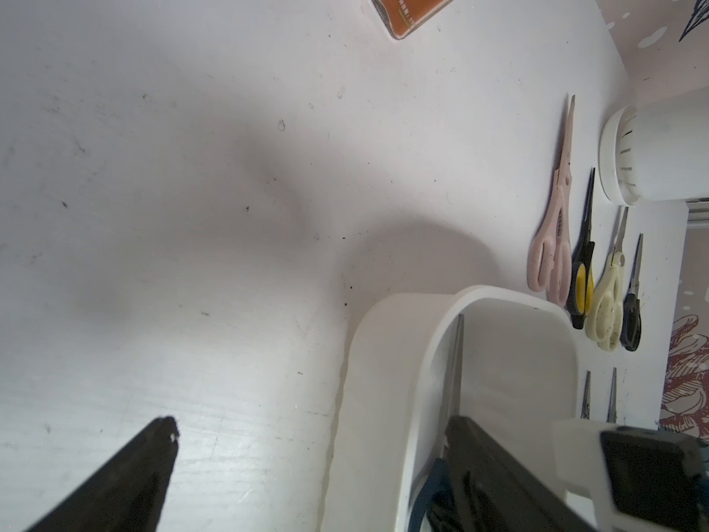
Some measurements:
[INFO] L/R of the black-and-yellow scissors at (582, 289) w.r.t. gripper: Right.
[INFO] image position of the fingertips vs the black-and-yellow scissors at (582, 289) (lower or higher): Lower.
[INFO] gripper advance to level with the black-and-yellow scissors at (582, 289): 22cm.
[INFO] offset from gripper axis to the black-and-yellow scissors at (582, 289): Right: 30cm, then down: 9cm.
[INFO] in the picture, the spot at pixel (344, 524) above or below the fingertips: Below.
